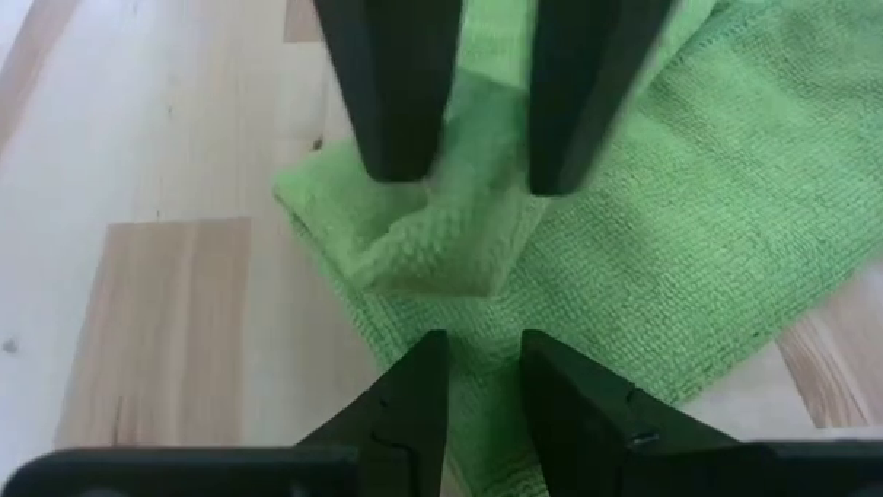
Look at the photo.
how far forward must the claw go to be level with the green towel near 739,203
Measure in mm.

around 36 millimeters

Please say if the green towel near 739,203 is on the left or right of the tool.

right

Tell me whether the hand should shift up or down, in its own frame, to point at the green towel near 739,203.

up

